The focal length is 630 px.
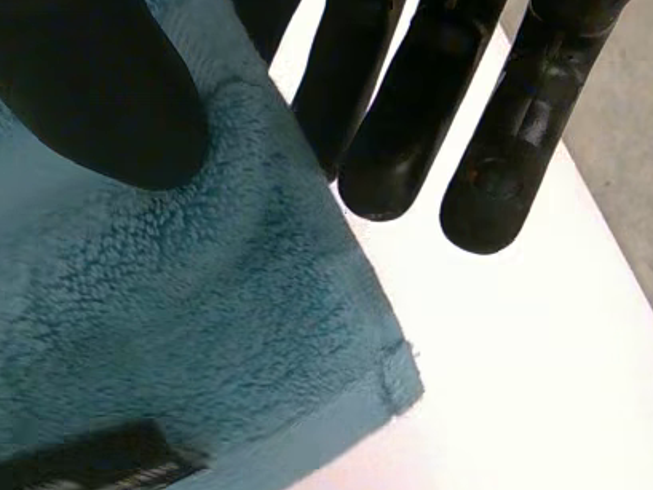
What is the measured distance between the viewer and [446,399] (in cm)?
37.9

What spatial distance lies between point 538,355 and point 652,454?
0.163 meters

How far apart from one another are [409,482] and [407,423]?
3.1cm

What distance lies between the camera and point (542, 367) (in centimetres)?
46.4

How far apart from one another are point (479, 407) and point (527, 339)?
91 millimetres

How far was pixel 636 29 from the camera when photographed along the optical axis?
0.580m

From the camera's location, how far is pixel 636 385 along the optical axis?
1.843 feet

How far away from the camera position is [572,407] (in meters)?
0.473

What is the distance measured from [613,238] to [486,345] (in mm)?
290

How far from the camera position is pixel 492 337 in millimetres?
439

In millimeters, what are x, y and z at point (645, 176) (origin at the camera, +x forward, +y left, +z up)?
(616, -304, 66)

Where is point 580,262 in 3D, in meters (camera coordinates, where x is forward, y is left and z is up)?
(0.581, -0.228, -0.016)

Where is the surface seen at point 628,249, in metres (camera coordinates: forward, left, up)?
(0.647, -0.301, -0.005)

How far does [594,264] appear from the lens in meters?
0.597

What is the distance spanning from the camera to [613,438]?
0.500m

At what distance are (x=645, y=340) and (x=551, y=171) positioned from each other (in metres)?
0.182

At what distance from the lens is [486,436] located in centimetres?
39.2
